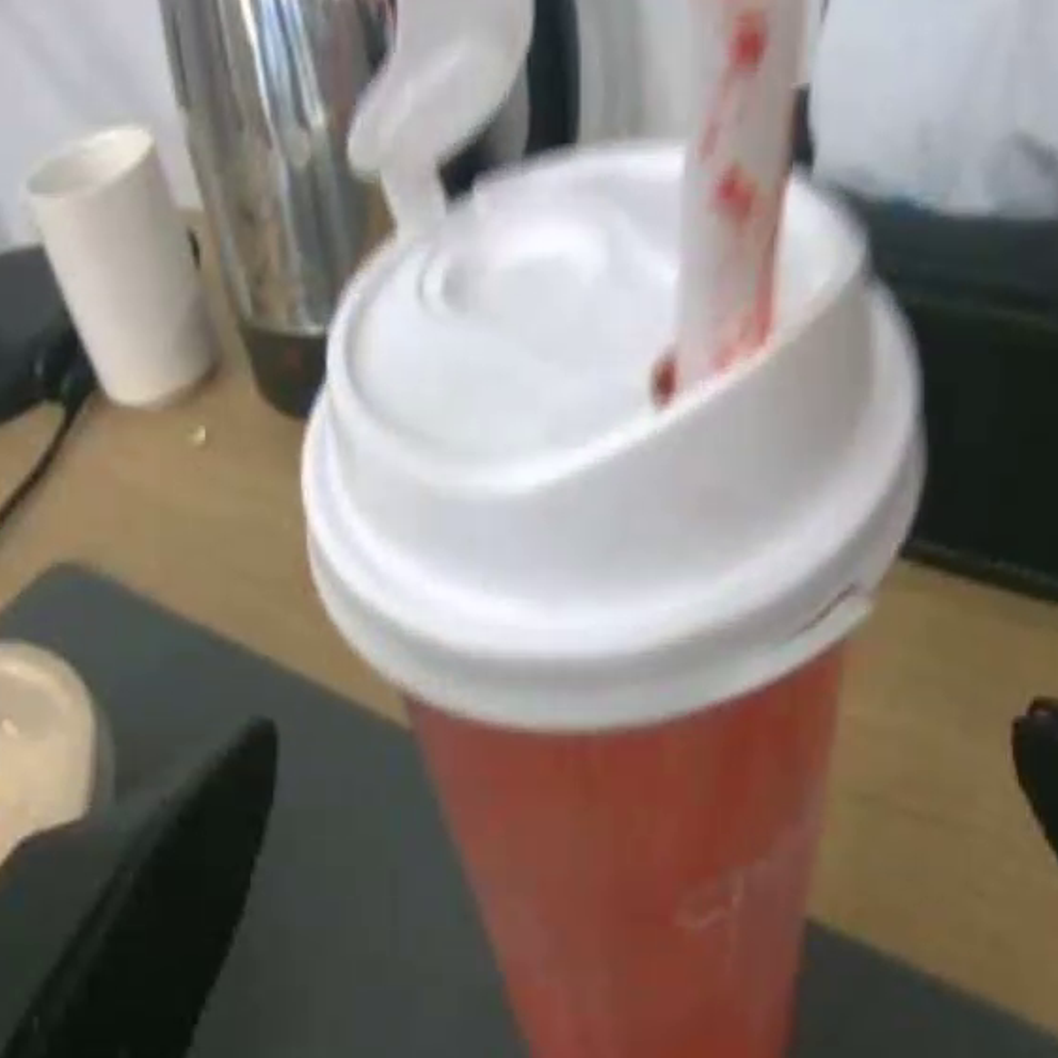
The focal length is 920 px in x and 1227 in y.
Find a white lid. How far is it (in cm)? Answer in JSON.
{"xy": [550, 552], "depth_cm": 10.7}
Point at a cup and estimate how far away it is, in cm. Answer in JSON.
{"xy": [98, 200], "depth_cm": 45.7}
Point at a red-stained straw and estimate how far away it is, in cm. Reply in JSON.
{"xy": [757, 91], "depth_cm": 8.5}
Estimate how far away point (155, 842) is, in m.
0.092
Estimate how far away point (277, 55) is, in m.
0.402
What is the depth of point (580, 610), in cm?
10.6
